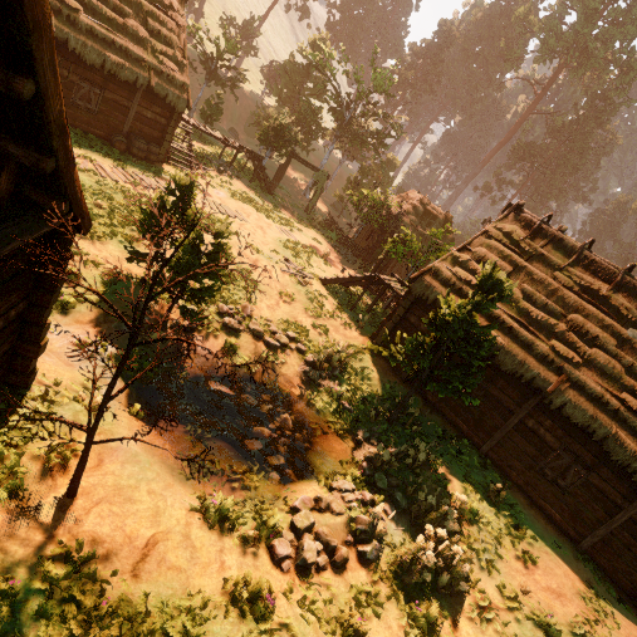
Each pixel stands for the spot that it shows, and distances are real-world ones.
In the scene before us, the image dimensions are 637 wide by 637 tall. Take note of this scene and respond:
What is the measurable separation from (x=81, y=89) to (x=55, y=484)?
18.4 m

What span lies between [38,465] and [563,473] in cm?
1434

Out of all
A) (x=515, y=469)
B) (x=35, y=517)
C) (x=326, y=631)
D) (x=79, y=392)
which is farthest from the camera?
(x=515, y=469)

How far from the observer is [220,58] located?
35.8 m

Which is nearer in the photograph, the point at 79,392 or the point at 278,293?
the point at 79,392

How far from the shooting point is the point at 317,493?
9681mm

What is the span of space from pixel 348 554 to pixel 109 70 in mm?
21552

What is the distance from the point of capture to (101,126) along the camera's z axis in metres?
20.0

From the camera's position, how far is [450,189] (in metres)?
75.0

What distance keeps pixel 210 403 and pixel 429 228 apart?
25.3 meters

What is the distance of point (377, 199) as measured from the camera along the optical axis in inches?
1142

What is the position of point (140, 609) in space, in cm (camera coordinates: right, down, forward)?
(-263, 431, 574)

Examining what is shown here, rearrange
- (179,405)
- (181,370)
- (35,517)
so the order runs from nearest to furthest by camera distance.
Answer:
(35,517) → (179,405) → (181,370)

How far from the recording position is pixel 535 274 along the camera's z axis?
15.2 meters

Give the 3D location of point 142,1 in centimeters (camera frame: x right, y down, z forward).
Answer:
(-808, -1452, 1989)

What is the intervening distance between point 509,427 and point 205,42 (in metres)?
68.0

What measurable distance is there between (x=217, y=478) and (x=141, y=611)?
3412 millimetres

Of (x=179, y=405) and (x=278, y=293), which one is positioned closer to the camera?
(x=179, y=405)

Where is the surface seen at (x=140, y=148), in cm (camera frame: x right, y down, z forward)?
(-861, -812, 2038)

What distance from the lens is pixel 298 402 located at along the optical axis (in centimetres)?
1320

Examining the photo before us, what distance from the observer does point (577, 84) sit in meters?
65.3

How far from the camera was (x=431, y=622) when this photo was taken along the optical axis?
810cm

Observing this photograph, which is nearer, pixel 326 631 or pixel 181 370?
pixel 326 631
